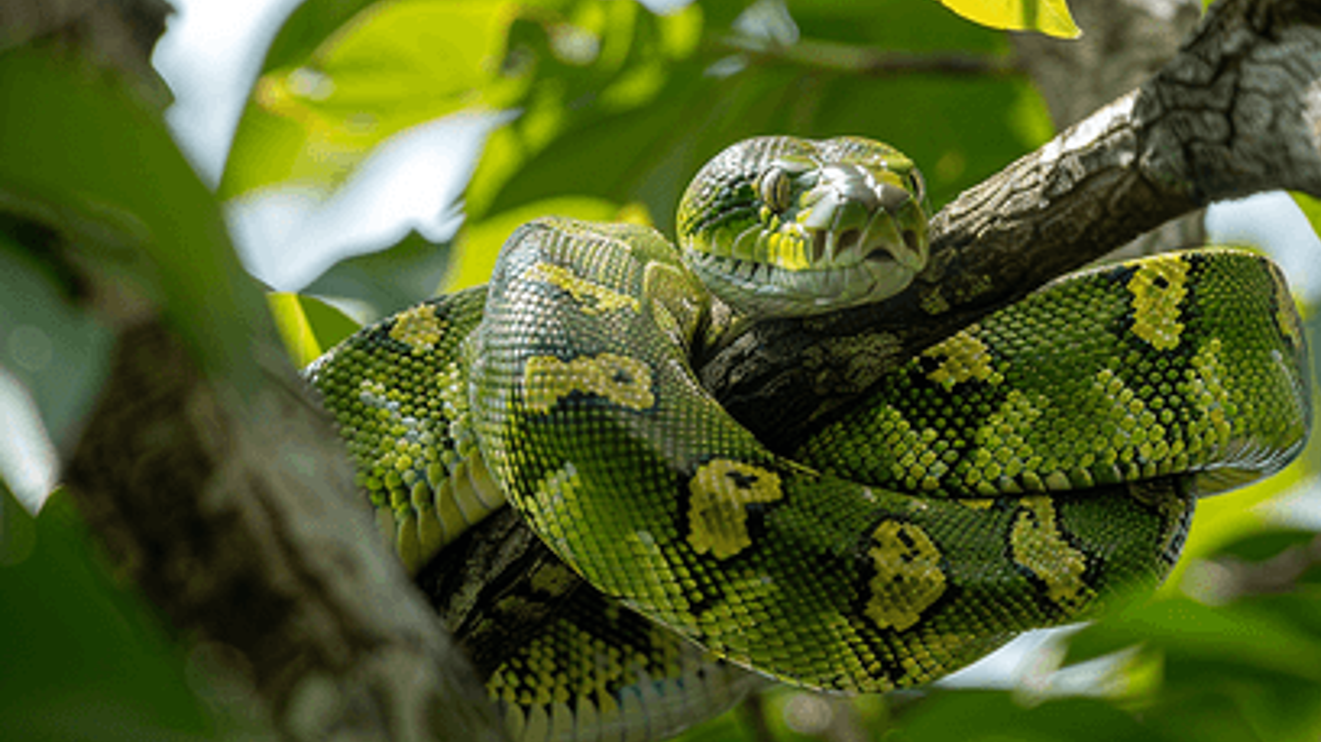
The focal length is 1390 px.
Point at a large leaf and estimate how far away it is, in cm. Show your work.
Pixel: (380, 85)
Edge pixels: (221, 179), (522, 11)
Span in the image = sqrt((522 - 221)^2 + (179 - 11)^2) = 345 px
Real span: about 8.5 cm
Distance = focal length * real span / span in the image = 1390 * 8.5 / 345 = 34.2 cm
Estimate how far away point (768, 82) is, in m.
0.345
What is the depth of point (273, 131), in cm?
34.1
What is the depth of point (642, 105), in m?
0.336
